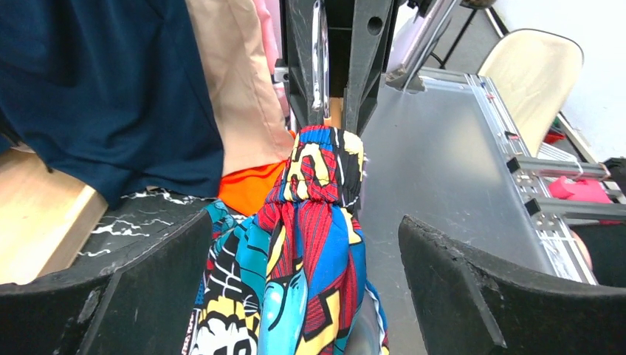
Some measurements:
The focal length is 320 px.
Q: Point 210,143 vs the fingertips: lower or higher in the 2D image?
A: Higher.
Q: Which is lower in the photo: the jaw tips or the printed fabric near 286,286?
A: The printed fabric near 286,286.
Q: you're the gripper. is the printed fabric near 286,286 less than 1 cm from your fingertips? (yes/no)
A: No.
